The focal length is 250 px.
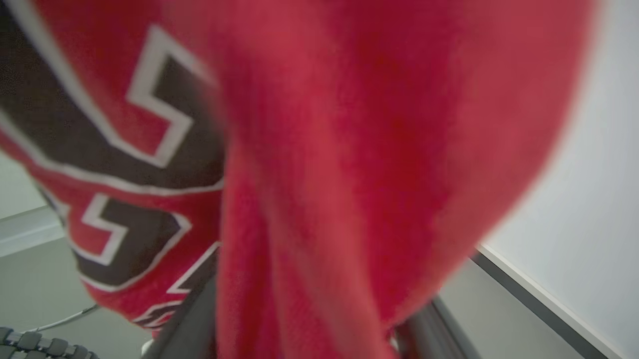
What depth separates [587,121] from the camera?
408mm

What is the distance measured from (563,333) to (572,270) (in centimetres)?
13.5

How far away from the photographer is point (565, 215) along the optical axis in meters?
0.477

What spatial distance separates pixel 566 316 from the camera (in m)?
0.508

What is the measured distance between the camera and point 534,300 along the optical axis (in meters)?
0.547

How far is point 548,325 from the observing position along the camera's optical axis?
0.500 m

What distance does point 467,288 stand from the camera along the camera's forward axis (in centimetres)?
56.9

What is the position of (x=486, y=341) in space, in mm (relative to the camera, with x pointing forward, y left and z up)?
(477, -338, -289)

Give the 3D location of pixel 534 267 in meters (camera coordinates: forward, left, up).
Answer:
(0.560, -0.512, -0.163)

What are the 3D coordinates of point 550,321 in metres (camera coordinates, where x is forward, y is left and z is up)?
(0.507, -0.507, -0.269)

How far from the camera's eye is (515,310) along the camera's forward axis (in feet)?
1.729

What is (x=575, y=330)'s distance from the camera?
48.8 centimetres

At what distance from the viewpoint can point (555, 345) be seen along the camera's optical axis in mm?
469
